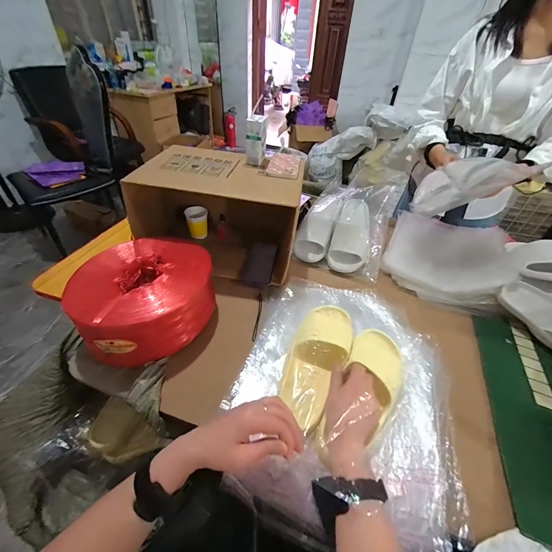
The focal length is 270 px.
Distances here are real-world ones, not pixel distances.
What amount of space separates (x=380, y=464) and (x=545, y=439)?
324mm

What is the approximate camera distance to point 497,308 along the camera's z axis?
0.726 metres

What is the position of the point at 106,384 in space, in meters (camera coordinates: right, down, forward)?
(-0.321, 0.204, 0.517)

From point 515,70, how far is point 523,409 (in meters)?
0.989

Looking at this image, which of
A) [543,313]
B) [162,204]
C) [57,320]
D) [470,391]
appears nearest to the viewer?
[470,391]

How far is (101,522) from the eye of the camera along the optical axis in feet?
1.055

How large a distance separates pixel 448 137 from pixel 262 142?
2.397 feet

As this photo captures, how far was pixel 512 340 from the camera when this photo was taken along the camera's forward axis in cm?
67.5

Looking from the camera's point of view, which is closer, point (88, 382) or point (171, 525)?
point (171, 525)

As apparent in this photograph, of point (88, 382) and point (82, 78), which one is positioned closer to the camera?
point (88, 382)

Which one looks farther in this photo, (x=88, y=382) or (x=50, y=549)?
(x=88, y=382)

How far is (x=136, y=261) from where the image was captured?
0.614 m

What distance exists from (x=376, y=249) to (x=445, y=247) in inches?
13.28

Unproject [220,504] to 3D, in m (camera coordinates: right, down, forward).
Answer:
(-0.088, 0.359, 0.430)

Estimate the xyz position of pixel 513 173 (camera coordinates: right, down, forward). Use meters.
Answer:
(0.641, -0.276, 0.738)

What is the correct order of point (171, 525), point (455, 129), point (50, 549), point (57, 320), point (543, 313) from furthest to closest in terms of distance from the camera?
point (57, 320) → point (455, 129) → point (543, 313) → point (171, 525) → point (50, 549)

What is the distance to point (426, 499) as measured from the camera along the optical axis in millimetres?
411

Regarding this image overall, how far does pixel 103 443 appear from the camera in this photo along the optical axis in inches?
23.58

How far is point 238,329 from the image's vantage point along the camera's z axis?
732 mm

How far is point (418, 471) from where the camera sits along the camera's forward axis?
0.432 meters

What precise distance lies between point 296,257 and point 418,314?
379 mm

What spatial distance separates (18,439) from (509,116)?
1.608 meters

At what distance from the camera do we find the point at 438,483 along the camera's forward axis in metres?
0.426
